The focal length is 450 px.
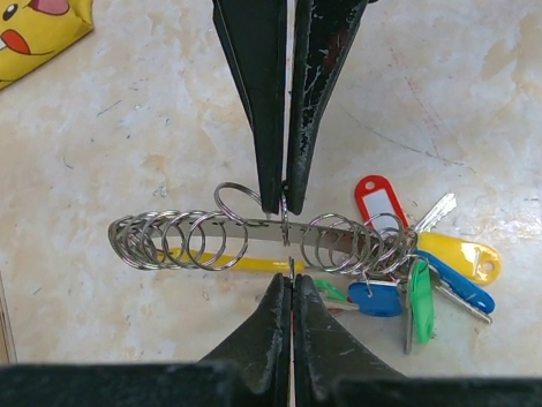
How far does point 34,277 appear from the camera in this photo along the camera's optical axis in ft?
1.104

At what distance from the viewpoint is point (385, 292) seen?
0.202m

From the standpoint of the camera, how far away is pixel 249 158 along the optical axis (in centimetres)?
30.7

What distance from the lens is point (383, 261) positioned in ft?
0.610

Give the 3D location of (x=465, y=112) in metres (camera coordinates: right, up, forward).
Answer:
(0.115, 0.054, 0.264)

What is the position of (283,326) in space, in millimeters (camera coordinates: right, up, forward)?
(3, -28, 99)

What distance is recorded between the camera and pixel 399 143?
271 millimetres

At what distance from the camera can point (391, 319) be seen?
234 mm

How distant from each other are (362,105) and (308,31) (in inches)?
7.15

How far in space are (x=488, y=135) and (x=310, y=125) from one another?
0.166 metres

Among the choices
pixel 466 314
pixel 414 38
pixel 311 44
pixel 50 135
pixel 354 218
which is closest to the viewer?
pixel 311 44

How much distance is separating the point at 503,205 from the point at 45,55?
1.297 feet

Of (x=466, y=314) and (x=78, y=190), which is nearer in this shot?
(x=466, y=314)

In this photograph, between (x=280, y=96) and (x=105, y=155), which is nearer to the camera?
(x=280, y=96)

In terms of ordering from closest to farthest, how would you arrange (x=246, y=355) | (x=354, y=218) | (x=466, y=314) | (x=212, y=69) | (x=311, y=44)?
(x=246, y=355), (x=311, y=44), (x=466, y=314), (x=354, y=218), (x=212, y=69)

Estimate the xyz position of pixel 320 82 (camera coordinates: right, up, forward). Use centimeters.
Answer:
(1.4, 3.3, 12.5)

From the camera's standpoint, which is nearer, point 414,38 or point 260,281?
point 260,281

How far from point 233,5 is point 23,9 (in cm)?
38.3

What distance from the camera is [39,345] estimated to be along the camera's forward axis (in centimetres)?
31.1

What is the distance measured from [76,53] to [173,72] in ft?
0.375

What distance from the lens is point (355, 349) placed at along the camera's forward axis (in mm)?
85

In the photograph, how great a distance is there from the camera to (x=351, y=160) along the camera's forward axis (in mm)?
279

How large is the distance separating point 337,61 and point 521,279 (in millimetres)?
165
